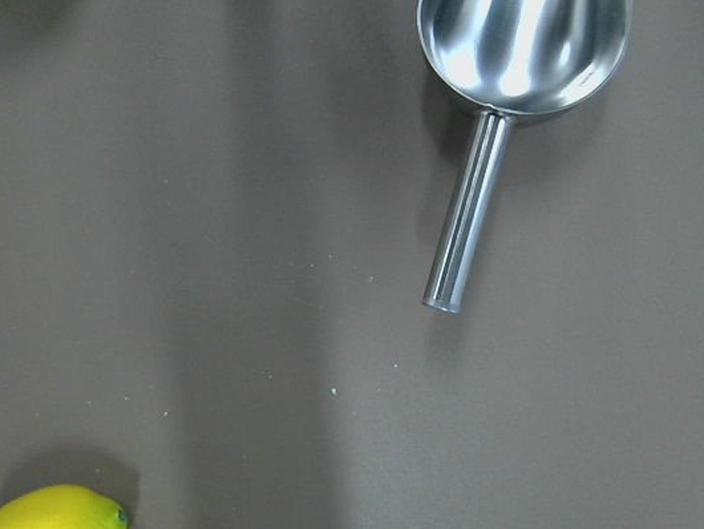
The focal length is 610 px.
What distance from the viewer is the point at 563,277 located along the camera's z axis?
331mm

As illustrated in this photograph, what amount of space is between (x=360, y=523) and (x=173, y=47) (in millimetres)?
286

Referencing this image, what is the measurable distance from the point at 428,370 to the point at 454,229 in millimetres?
93

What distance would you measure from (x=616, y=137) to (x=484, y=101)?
79 millimetres

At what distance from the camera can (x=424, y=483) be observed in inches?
13.39

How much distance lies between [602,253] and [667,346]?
0.06 metres

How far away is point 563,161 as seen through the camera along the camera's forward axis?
0.33 metres

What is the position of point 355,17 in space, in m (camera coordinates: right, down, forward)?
(0.002, -0.133, 0.334)

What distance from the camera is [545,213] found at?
331 mm

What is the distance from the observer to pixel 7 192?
35.0cm

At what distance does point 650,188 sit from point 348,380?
0.626ft

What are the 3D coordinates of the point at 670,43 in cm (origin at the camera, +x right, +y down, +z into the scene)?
(16.5, -11.5, 32.4)

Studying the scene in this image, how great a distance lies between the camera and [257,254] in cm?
34.2

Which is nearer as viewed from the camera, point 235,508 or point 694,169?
point 694,169

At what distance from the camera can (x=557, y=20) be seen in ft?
1.00

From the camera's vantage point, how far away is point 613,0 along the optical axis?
0.29 metres

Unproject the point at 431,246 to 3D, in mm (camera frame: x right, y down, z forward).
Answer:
(43, -10, 335)

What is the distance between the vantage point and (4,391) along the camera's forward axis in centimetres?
35.4

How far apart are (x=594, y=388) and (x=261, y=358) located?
0.598 ft
